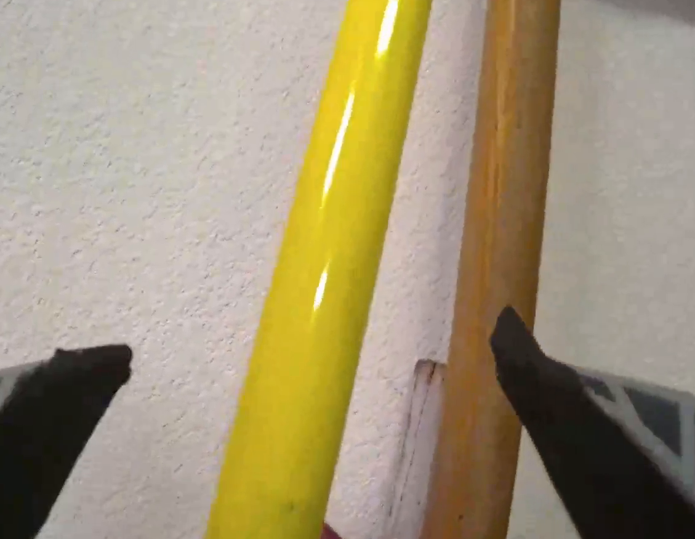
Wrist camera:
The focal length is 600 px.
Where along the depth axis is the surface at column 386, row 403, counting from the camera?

Approx. 12.3 in

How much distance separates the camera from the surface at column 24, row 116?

Approx. 11.4 in

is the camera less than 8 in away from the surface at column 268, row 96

Nope

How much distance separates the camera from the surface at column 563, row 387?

Approx. 3.7 in

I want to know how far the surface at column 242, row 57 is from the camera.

Approx. 11.9 in

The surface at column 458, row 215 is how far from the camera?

Approx. 12.3 in

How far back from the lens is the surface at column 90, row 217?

Approx. 11.7 in

